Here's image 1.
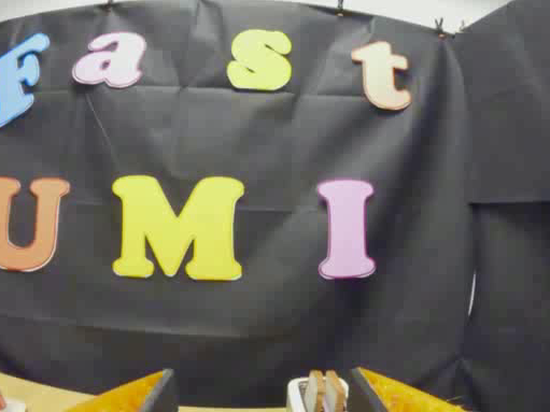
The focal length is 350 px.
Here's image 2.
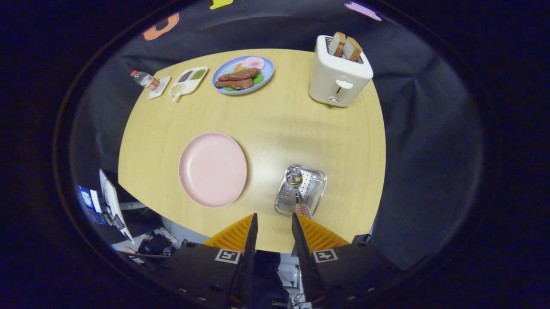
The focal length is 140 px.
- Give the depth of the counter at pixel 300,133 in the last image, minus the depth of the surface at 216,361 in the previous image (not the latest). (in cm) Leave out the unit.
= -47.2
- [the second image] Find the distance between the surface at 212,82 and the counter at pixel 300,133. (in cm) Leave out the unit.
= 33.3
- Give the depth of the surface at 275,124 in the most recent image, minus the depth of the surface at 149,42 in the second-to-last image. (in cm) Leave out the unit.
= -52.4
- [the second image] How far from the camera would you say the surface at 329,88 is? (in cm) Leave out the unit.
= 26.9
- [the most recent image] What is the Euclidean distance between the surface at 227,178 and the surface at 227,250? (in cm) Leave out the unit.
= 27.7
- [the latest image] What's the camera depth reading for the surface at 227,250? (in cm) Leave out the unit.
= 6.3
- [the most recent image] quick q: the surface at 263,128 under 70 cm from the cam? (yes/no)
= Yes.
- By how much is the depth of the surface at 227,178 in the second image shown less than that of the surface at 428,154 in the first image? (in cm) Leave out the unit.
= 63.8
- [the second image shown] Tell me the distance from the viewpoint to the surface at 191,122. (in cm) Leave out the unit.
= 35.7
